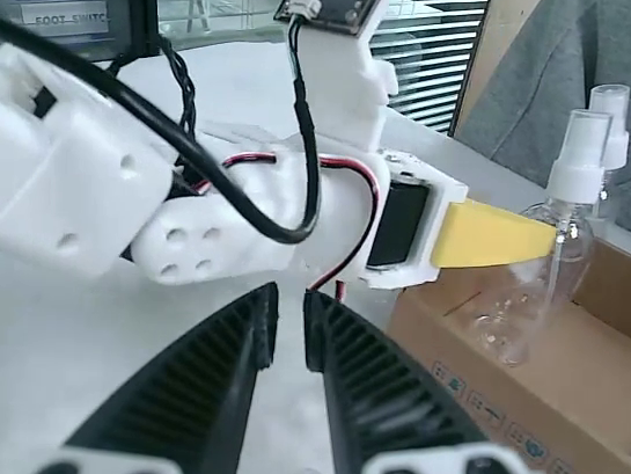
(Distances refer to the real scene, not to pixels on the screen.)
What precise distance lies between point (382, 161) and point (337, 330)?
0.081 m

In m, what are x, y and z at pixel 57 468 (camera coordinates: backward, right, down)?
(-0.074, -0.036, 0.033)

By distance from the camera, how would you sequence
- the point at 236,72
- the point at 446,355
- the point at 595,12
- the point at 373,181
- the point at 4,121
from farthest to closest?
the point at 236,72
the point at 595,12
the point at 446,355
the point at 373,181
the point at 4,121

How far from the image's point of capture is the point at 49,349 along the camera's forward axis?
0.288 m

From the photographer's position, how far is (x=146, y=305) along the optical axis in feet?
1.063

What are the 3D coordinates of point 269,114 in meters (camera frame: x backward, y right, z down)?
(-0.561, -0.050, -0.132)

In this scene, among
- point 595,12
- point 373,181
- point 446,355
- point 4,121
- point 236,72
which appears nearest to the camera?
point 4,121

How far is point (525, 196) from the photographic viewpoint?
1.456ft

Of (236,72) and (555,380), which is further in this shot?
(236,72)

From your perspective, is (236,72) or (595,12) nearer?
(595,12)

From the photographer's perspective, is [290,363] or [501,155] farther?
[501,155]

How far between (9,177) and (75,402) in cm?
19.0

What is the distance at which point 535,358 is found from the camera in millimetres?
313

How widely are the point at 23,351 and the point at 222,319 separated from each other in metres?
0.223

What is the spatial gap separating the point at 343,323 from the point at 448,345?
143 mm

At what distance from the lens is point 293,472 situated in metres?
0.249

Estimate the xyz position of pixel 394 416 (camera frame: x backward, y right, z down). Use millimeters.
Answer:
(-89, 13, 31)

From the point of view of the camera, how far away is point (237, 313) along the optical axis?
0.388 ft

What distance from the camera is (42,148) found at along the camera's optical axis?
11.0 centimetres

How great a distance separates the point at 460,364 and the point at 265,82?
47.7 cm

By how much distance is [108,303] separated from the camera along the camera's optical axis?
32.2 cm

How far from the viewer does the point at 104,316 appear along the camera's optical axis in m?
0.313

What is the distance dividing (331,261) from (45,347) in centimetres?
19.5
